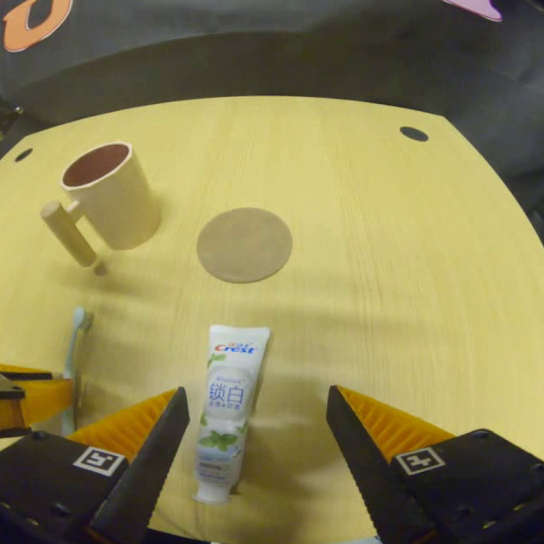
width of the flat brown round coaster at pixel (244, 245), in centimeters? 8.6cm
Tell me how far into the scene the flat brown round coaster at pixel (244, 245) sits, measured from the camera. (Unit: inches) Approximately 9.9in.
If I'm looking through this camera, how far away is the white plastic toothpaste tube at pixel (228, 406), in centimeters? Somewhere near 14.7cm.
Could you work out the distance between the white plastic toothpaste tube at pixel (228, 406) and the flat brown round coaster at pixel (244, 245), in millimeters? ~154mm
